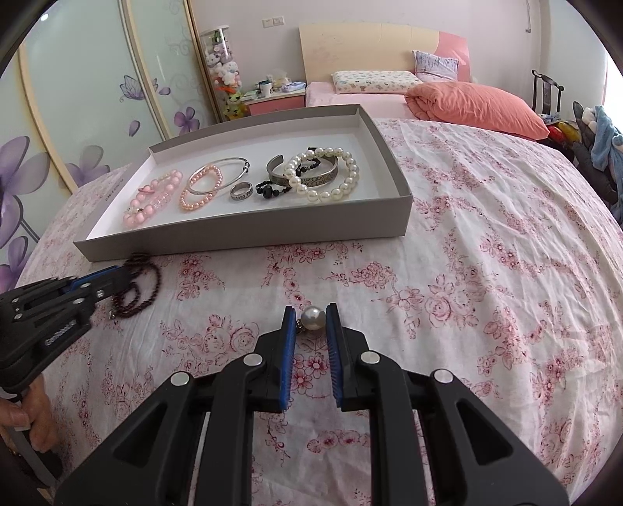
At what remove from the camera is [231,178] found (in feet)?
0.761

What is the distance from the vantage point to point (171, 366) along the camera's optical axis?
115mm

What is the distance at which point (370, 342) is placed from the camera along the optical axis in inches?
4.54

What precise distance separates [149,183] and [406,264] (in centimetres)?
32.9

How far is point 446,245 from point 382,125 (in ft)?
0.725

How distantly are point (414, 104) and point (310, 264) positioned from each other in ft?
4.409

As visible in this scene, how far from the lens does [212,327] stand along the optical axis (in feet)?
0.428

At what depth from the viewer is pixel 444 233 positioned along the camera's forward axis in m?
0.154

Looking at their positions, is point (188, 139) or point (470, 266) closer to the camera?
point (470, 266)

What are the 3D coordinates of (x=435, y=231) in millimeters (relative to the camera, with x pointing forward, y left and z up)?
(157, -89, 15)

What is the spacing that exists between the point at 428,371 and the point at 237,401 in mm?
93

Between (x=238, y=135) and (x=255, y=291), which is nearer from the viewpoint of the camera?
(x=255, y=291)

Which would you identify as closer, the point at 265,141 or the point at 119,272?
the point at 119,272

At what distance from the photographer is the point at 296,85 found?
1558 mm

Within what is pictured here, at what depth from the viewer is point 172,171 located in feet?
0.817

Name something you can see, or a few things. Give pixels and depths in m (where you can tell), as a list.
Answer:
- grey tray [241, 241]: 0.159 m
- white pearl bracelet [327, 171]
- dark red bead necklace [134, 288]
- pink floral cloth [467, 273]: 0.131 m
- orange quilt [479, 105]: 0.696 m

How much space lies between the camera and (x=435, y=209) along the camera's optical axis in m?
0.171

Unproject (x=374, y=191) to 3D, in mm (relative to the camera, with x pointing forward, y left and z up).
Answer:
(187, -52, 50)
